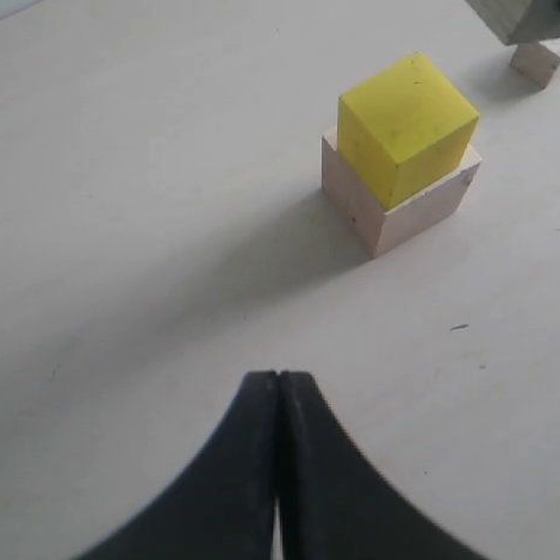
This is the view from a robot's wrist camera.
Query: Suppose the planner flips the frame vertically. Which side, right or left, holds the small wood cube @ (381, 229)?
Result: Right.
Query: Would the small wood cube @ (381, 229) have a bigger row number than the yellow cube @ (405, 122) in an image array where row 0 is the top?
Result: Yes.
